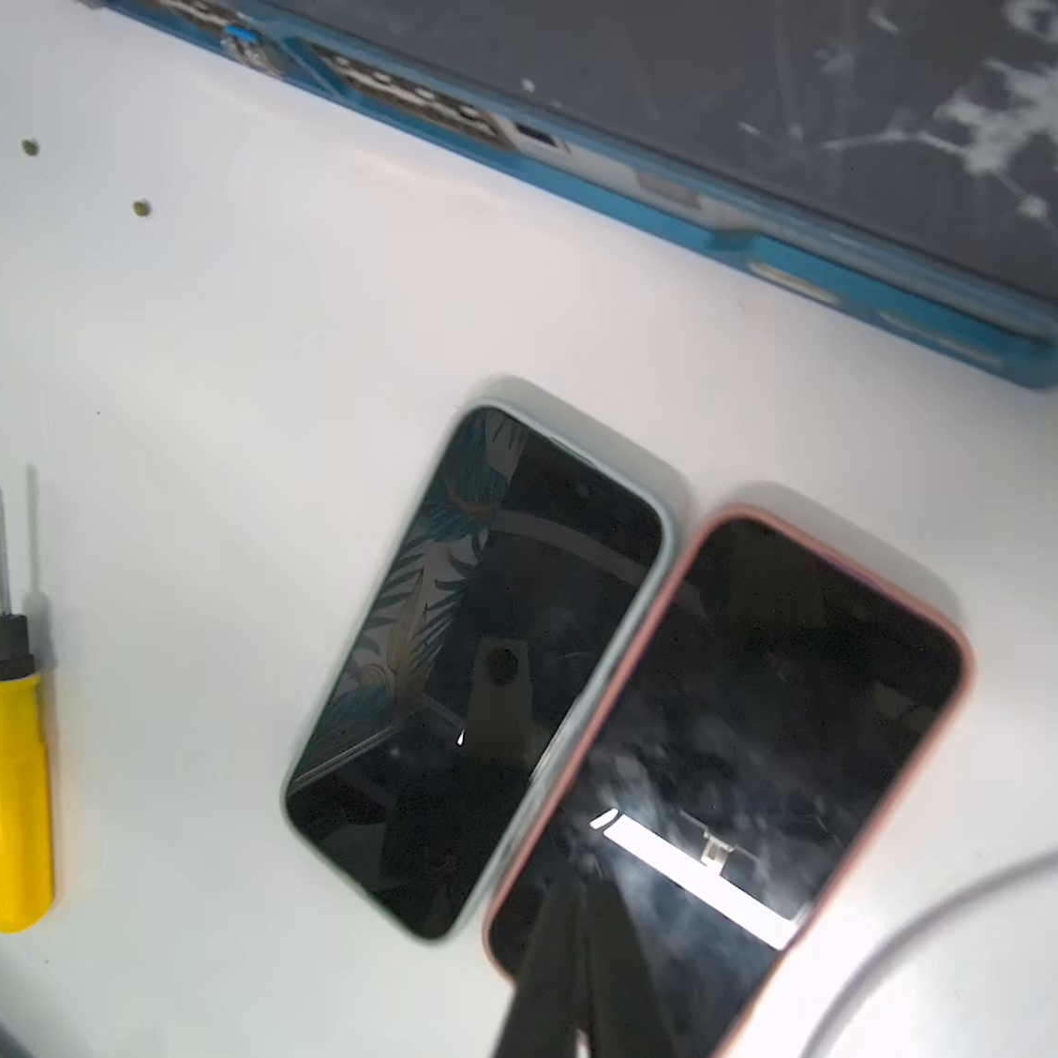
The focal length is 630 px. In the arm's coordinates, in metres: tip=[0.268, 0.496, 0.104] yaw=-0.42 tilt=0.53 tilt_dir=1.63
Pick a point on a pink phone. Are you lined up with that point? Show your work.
Pink phone: at (779, 700)
Spot straight below the gripper: (661, 755)
Gap right in the picture: about 0.030 m
Gap up in the picture: about 0.016 m
Picture right, in the arm's axes = (cos(yaw), sin(yaw)) = (cos(-0.42), sin(-0.42)) = (0.913, -0.408)
Picture up, in the arm's axes = (-sin(yaw), cos(yaw)) = (0.408, 0.913)
Move = gap right * picture right + gap up * picture up = 0.030 * (0.913, -0.408) + 0.016 * (0.408, 0.913) = (0.034, 0.002) m
Target = tip + move = (0.268, 0.496) + (0.034, 0.002) = (0.302, 0.498) m
Distance to move = sqrt(0.034^2 + 0.002^2) = 0.034 m
Lined up (within 0.02 m)? 0.034 >= 0.02, so no
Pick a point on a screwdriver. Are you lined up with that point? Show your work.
Screwdriver: at (10, 743)
Spot straight below the gripper: (661, 755)
Gap right in the picture: about -0.241 m
Gap up in the picture: about -0.015 m
Picture right, in the arm's axes = (cos(yaw), sin(yaw)) = (cos(-0.42), sin(-0.42)) = (0.913, -0.408)
Picture up, in the arm's axes = (-sin(yaw), cos(yaw)) = (0.408, 0.913)
Move = gap right * picture right + gap up * picture up = -0.241 * (0.913, -0.408) + (-0.015) * (0.408, 0.913) = (-0.226, 0.085) m
Target = tip + move = (0.268, 0.496) + (-0.226, 0.085) = (0.042, 0.581) m
Distance to move = sqrt((-0.226)^2 + 0.085^2) = 0.241 m
Lined up (within 0.02 m)? 0.241 >= 0.02, so no
